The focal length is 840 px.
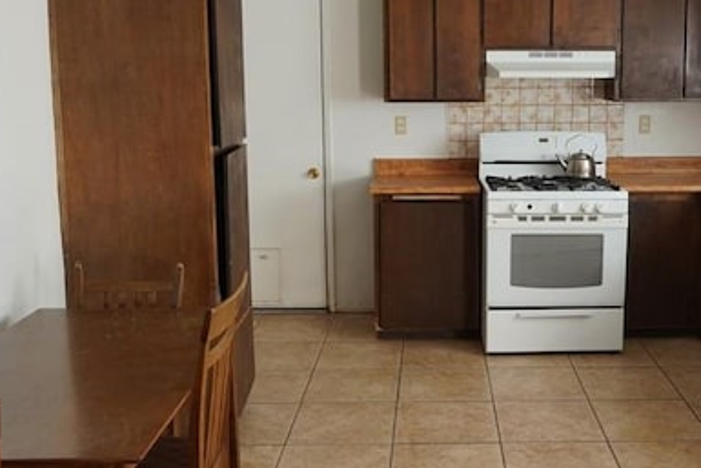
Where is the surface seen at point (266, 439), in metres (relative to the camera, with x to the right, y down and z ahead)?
(-0.34, 0.85, 3.56)

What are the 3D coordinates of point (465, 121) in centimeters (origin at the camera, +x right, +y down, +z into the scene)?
(68, -66, 486)

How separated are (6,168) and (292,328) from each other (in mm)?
2376

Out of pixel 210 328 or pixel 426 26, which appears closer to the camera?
pixel 210 328

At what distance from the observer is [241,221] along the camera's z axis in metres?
3.67

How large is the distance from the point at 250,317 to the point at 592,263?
174cm

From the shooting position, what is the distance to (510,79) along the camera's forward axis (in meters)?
4.79

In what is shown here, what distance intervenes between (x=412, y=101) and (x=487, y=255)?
976mm

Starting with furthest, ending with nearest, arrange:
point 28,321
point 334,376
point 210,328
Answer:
point 334,376 > point 28,321 > point 210,328

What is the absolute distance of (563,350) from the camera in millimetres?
4348

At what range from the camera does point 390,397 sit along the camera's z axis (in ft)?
12.9

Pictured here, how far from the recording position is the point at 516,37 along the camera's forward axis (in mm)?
4475

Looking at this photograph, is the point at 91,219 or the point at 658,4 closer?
the point at 91,219

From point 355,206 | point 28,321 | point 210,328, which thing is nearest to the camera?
point 210,328

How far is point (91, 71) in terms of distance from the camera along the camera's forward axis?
10.2ft

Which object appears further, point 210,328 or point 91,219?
point 91,219

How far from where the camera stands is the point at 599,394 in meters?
3.85

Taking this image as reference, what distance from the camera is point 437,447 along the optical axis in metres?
3.41

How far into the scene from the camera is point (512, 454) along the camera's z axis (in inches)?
130

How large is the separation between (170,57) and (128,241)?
705 millimetres

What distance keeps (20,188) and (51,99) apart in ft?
1.24

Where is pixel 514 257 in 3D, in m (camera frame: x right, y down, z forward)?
(0.84, 0.12, 4.26)

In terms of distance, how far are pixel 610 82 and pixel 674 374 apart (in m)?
1.66
